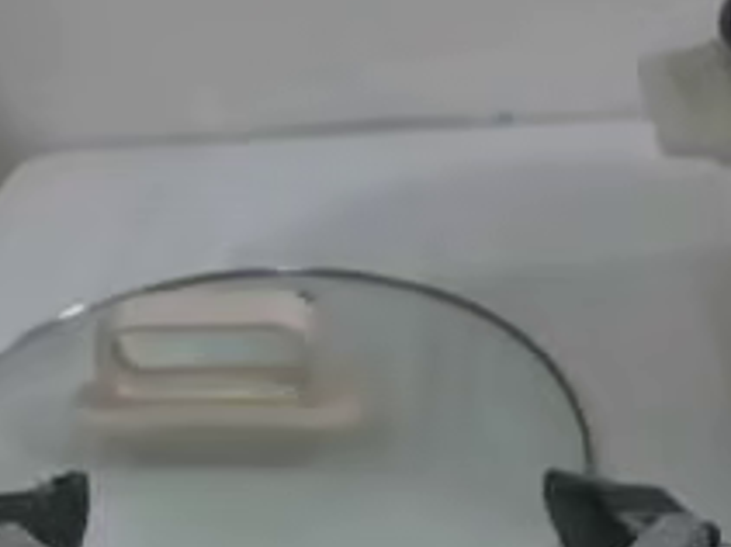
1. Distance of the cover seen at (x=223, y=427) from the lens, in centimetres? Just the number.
46.0
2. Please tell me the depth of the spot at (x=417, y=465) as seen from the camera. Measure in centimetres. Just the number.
43.7
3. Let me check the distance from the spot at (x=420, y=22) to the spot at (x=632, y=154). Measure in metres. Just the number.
0.151
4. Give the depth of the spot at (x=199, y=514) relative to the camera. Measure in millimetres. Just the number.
421
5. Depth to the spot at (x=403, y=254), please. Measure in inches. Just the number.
23.2
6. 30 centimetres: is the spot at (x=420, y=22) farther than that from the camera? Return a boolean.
True
